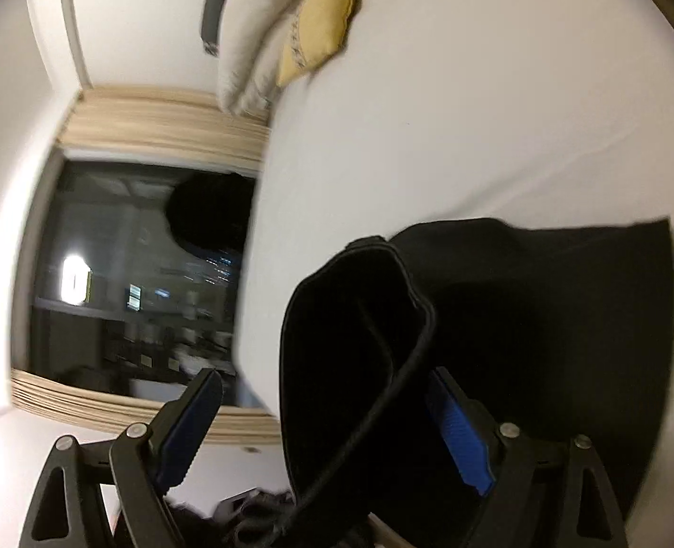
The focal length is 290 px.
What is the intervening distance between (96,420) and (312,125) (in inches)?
87.22

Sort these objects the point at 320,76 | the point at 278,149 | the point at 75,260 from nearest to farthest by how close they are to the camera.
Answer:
the point at 320,76 → the point at 278,149 → the point at 75,260

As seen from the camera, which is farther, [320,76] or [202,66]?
[202,66]

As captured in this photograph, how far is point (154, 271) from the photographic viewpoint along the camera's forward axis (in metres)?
2.225

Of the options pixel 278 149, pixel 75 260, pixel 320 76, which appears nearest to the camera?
pixel 320 76

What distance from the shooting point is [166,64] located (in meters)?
1.739

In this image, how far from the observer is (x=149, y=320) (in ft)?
7.154

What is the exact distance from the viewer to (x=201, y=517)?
0.200 m

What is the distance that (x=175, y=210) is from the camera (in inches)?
70.78

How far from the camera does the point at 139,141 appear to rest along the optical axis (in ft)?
6.032

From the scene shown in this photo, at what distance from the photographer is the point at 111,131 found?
1.732 meters

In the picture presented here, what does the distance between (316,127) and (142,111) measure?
2.259m

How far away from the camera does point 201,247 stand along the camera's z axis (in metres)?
1.930

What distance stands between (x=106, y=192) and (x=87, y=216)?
0.286 m

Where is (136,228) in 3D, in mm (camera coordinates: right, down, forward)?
(-1762, -429, 2151)

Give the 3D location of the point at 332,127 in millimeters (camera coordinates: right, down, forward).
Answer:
(-6, -308, 563)

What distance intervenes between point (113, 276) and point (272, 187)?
1.972 metres

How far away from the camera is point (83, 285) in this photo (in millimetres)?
1753

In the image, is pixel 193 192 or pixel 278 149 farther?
pixel 193 192

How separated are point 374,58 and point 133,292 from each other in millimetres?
2554

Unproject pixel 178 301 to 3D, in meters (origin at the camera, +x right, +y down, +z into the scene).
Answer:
(-1.397, 0.228, 2.319)

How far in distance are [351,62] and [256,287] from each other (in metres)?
0.814

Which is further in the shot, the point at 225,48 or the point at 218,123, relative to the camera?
the point at 218,123
